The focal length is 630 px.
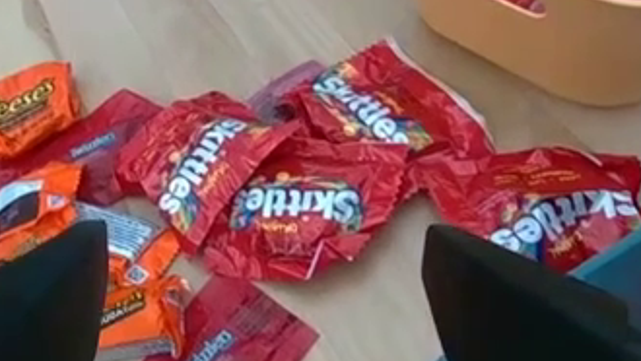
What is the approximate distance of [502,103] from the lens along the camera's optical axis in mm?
304

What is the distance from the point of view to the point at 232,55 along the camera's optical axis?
0.344 m

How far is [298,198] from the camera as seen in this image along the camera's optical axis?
27.1 cm

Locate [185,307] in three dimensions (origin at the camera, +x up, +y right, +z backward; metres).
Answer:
(-0.054, -0.058, -0.268)

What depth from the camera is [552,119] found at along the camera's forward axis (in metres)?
0.297

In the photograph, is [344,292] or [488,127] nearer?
[344,292]

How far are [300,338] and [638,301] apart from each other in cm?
11.6

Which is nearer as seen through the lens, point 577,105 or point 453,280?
point 453,280

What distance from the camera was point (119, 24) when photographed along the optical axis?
0.371m

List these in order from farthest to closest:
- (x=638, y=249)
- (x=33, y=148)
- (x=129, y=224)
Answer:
1. (x=33, y=148)
2. (x=129, y=224)
3. (x=638, y=249)

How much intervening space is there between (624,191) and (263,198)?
138mm

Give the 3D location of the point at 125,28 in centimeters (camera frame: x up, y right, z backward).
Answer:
(9.3, -11.9, -36.9)

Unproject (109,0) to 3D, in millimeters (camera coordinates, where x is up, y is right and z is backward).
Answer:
(115, -135, -384)

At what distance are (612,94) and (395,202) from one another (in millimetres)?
99

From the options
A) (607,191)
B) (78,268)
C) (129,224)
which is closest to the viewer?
(78,268)

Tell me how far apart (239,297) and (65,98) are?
151mm

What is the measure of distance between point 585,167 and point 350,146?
3.64 inches

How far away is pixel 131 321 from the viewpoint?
0.831 feet

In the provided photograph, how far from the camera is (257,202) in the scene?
0.274 metres

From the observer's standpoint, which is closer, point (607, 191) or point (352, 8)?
point (607, 191)

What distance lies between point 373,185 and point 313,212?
28 mm

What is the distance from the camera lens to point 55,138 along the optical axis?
1.060 ft

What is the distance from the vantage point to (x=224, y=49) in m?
0.347
